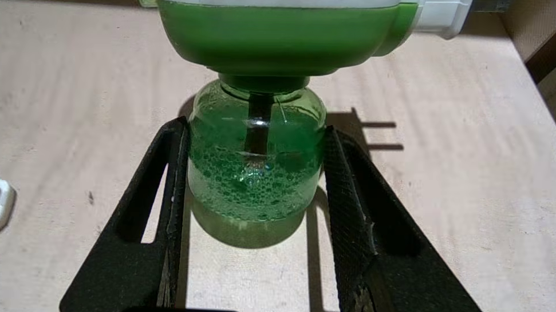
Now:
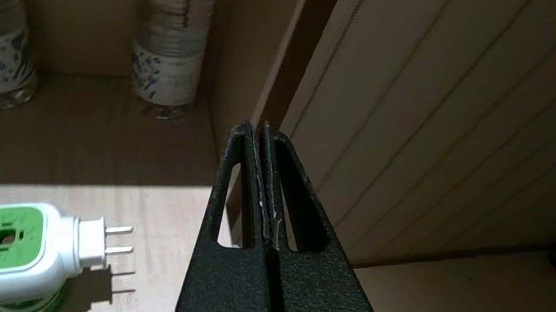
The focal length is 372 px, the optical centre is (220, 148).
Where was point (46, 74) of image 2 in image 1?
out of view
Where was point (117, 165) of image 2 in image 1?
hidden
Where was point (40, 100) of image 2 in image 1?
out of view
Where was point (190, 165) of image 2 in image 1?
hidden
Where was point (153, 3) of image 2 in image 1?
out of view
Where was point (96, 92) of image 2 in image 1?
out of view
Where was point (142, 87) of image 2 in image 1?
out of view
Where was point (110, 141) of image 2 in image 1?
out of view
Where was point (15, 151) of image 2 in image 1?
out of view
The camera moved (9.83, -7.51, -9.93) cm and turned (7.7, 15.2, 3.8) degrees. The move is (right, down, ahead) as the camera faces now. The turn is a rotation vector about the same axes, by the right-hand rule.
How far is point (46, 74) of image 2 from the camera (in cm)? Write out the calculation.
Match in image 1: out of view, so can't triangulate
Depth ~ 39.6 cm
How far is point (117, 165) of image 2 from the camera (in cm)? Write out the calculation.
Match in image 1: hidden, so can't triangulate
Depth ~ 33.8 cm
